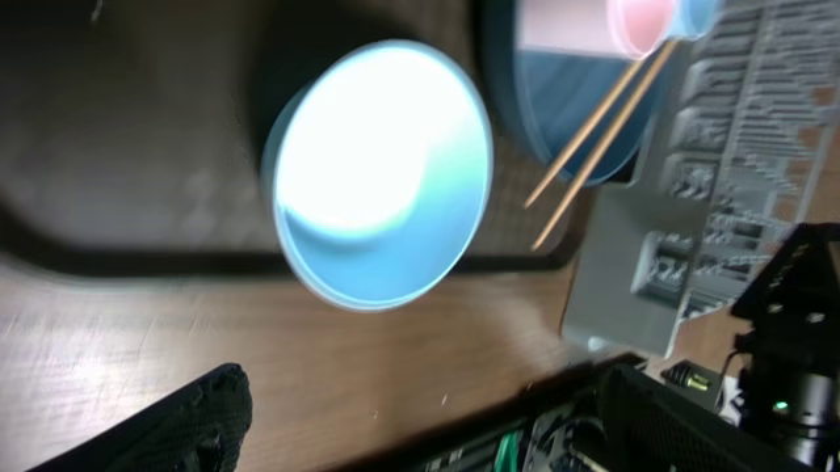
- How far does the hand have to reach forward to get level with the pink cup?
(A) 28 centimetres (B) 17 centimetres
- B
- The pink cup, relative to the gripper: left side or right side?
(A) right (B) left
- A
